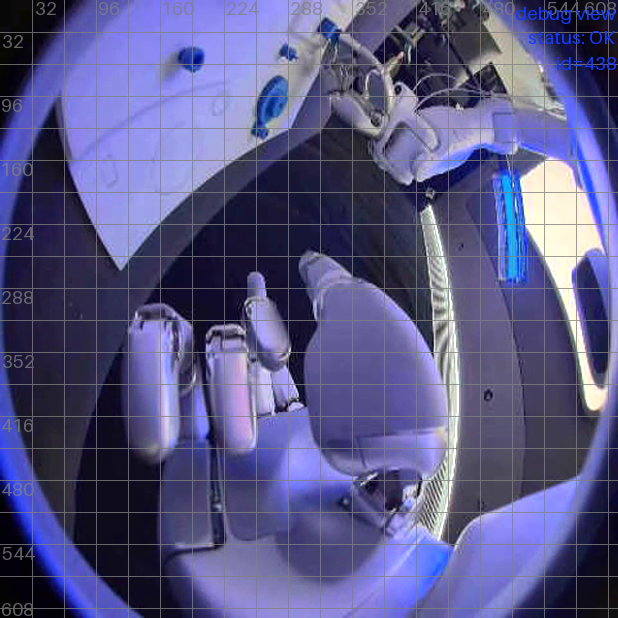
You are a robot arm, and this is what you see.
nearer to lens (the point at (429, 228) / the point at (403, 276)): The point at (403, 276)
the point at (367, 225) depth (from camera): 1.3 m
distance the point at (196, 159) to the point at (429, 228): 3.2 m
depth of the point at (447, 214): 2.0 m
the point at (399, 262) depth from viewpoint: 1.5 m
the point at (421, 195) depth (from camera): 2.4 m
